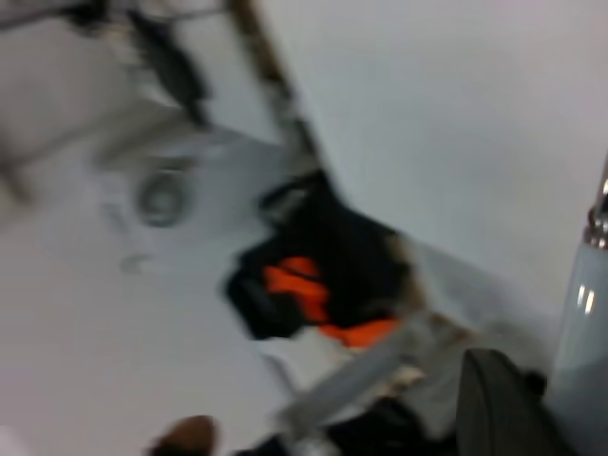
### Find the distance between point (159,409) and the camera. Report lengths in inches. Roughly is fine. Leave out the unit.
122

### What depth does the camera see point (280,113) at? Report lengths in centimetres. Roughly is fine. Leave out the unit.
138

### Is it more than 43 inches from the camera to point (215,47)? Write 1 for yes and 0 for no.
1

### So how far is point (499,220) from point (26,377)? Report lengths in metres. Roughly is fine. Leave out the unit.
3.11

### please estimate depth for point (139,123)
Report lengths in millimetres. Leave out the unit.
3412

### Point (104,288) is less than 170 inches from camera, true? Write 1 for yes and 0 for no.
1

